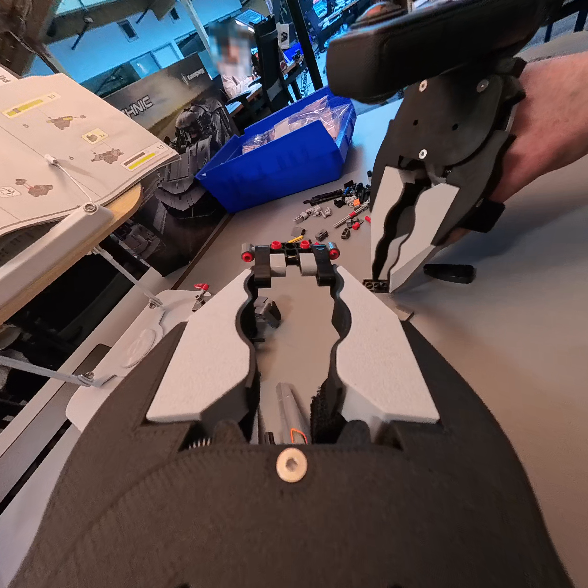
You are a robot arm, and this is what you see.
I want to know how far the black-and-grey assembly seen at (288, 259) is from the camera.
Maybe 13.2 centimetres.
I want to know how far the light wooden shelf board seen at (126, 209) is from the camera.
Maybe 28.9 centimetres.
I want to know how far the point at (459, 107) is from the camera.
Maybe 14.9 centimetres.
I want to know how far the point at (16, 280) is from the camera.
Maybe 22.7 centimetres.
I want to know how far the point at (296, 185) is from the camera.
Maybe 46.9 centimetres.
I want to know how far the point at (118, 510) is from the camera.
Maybe 4.3 centimetres.
